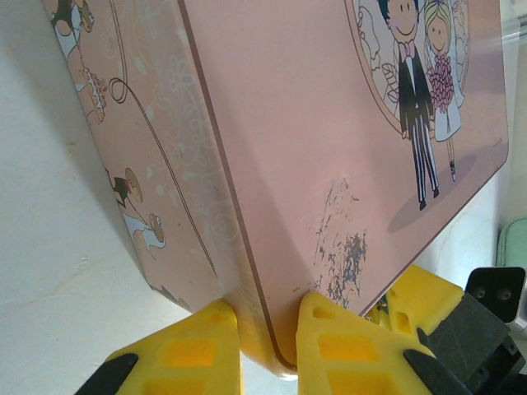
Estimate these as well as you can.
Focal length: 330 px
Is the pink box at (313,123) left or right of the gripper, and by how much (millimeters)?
Right: 12 millimeters

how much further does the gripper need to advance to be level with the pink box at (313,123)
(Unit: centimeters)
2.2 centimeters

